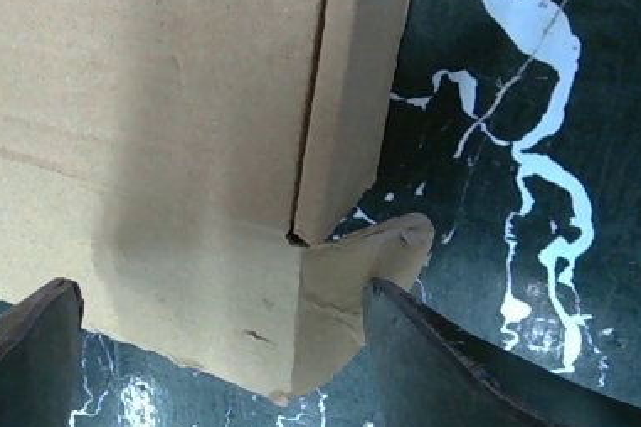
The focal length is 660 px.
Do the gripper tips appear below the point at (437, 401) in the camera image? no
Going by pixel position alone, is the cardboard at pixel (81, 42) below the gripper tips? no
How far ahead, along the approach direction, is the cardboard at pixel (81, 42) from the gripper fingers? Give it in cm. 3.6
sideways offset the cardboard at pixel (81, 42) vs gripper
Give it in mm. 30 left
